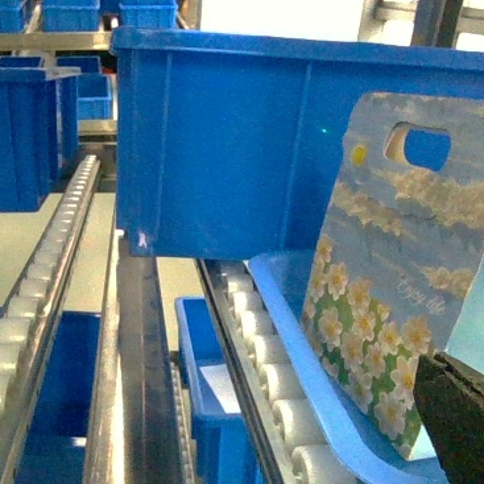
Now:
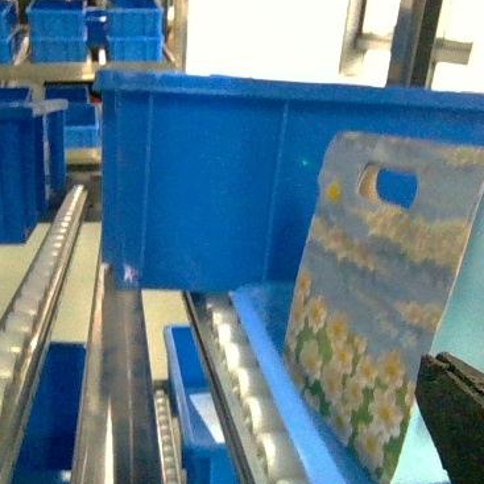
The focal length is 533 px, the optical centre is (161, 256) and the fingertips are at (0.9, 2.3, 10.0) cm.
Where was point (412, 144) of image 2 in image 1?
[445, 102]
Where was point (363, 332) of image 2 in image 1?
[386, 299]
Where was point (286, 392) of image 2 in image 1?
[305, 359]
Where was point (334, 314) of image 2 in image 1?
[356, 281]
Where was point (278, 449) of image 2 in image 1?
[297, 415]
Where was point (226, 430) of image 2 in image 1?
[241, 397]
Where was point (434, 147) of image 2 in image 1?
[470, 104]
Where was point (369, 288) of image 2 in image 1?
[395, 253]
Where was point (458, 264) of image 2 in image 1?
out of view
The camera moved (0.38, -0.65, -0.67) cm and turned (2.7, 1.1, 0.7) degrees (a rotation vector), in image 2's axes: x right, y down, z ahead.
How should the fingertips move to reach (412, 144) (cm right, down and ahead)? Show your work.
Same point in image 1: (445, 102)
Lens distortion: small
Corrected for the turn = (445, 102) rotated by (-2.7, -1.1, -0.7) degrees = (427, 127)
Shift in y = 127 - 144 = -17 px
Pixels from centre = 127 - 256 = -129 px
Depth = (focal length * move down - pixels from centre * move ahead) / shift = (533 * (-0.65) - (-129) * (-0.67)) / (-17) = (-346.45 - 86.43) / (-17) = -432.88 / (-17) = 25.5 cm
Right of the camera = (x - centre x) * depth / focal length = (412 - 161) * 25.5 / 533 = 12.0 cm
Down from the camera = (y - centre y) * depth / focal length = (144 - 256) * 25.5 / 533 = -5.4 cm
From the fingertips = (right, down, depth) - fingertips = (12.0, -5.4, 25.5) - (0.9, 2.3, 10.0) = (11.1, -7.7, 15.5) cm
Would closing now pinch that exact spot? no
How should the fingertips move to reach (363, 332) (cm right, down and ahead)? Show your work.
Same point in image 1: (386, 299)
Lens distortion: small
Corrected for the turn = (386, 299) rotated by (-2.7, -1.1, -0.7) degrees = (376, 321)
Shift in x = 376 - 363 = 13 px
Pixels from centre = 376 - 161 = 215 px
Depth = (focal length * move right - pixels from centre * move ahead) / shift = (533 * 0.38 - 215 * (-0.67)) / 13 = (202.54 - (-144.05)) / 13 = 346.59 / 13 = 26.7 cm
Right of the camera = (x - centre x) * depth / focal length = (363 - 161) * 26.7 / 533 = 10.1 cm
Down from the camera = (y - centre y) * depth / focal length = (332 - 256) * 26.7 / 533 = 3.8 cm
From the fingertips = (right, down, depth) - fingertips = (10.1, 3.8, 26.7) - (0.9, 2.3, 10.0) = (9.2, 1.5, 16.7) cm
Would closing now pinch that exact spot? no
